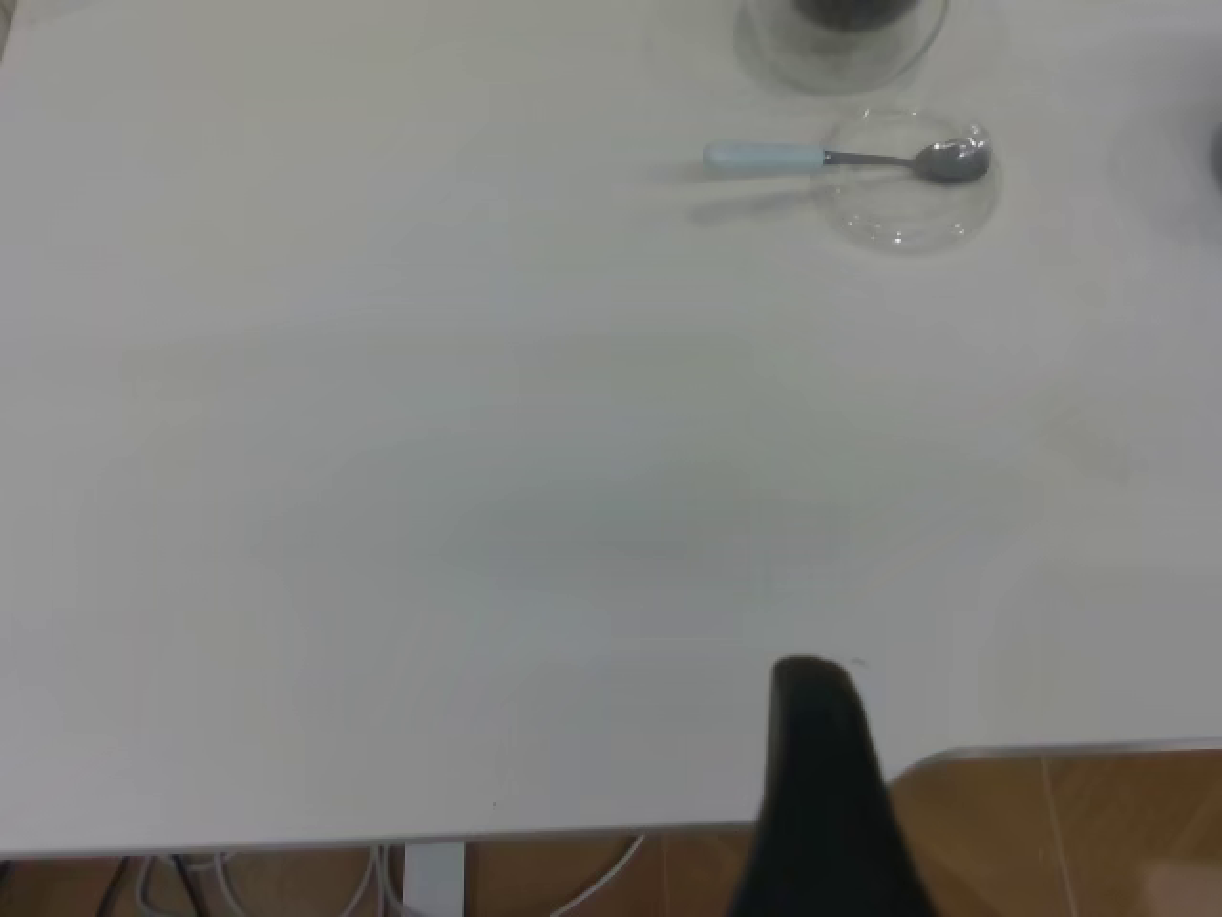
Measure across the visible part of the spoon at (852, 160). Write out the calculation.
Real span: about 14.0 cm
Endpoints: (703, 160), (990, 160)
Span in pixels = 990 - 703 = 287 px
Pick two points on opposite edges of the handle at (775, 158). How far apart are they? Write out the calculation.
Real span: about 5.9 cm
Endpoints: (703, 158), (823, 158)
Span in pixels = 823 - 703 = 120 px
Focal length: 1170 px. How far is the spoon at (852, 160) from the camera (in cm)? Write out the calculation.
Depth = focal length * real span / span in pixels = 1170 * 14.0 / 287 = 57.1 cm
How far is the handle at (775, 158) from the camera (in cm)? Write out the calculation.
Depth = focal length * real span / span in pixels = 1170 * 5.9 / 120 = 57.5 cm
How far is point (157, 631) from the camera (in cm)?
48.6
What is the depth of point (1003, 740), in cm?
46.4
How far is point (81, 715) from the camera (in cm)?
47.1
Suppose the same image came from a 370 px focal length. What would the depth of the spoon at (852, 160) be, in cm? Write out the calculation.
Depth = focal length * real span / span in pixels = 370 * 14.0 / 287 = 18.0 cm
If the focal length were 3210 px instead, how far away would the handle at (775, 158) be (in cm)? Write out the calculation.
Depth = focal length * real span / span in pixels = 3210 * 5.9 / 120 = 157.8 cm
